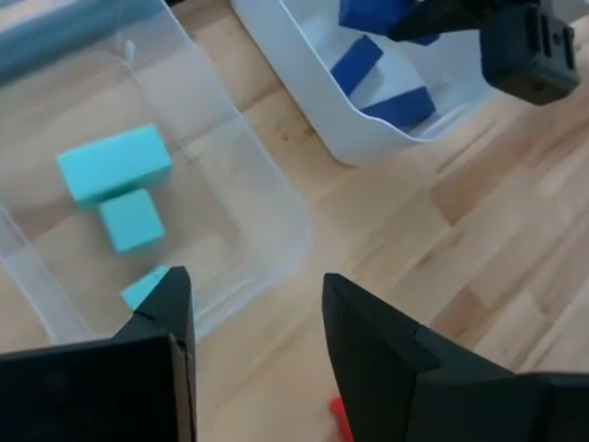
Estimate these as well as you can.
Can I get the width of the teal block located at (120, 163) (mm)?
The breadth of the teal block located at (120, 163) is about 33 mm.
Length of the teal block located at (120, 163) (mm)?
The estimate for the length of the teal block located at (120, 163) is 59 mm.
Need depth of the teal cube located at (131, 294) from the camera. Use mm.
In camera coordinates, the teal cube located at (131, 294) has a depth of 224 mm.
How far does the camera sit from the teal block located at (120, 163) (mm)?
The depth at the teal block located at (120, 163) is 233 mm.
